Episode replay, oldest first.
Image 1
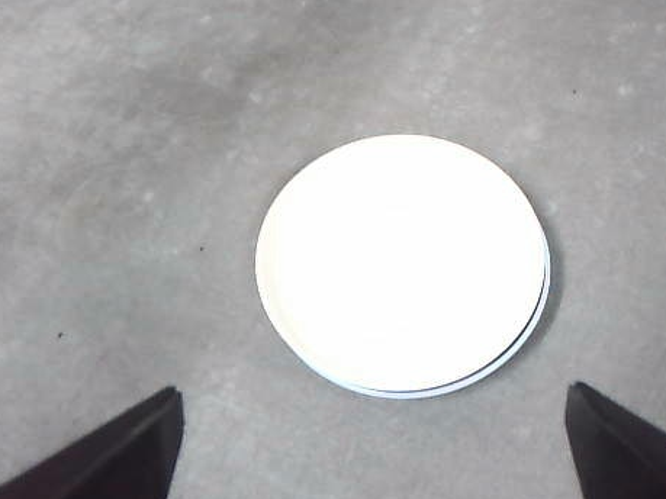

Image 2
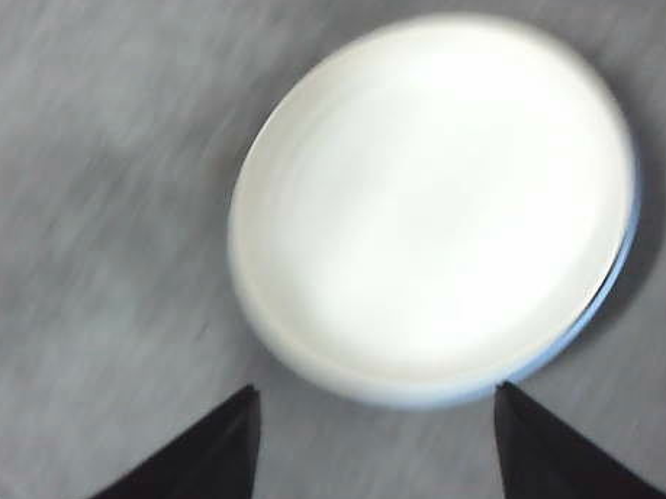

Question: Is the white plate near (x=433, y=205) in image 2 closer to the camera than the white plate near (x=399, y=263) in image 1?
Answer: Yes

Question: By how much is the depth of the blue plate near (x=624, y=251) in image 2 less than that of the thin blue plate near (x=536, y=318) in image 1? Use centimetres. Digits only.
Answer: 17.1

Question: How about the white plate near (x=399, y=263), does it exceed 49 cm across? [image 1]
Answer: No

